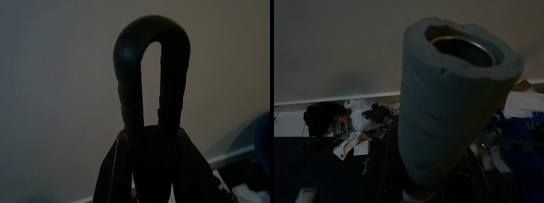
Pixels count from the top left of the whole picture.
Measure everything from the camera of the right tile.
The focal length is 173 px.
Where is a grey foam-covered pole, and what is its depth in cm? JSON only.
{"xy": [459, 97], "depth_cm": 4.8}
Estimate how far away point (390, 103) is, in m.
0.74
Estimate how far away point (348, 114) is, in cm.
75.6
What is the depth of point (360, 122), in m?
0.72
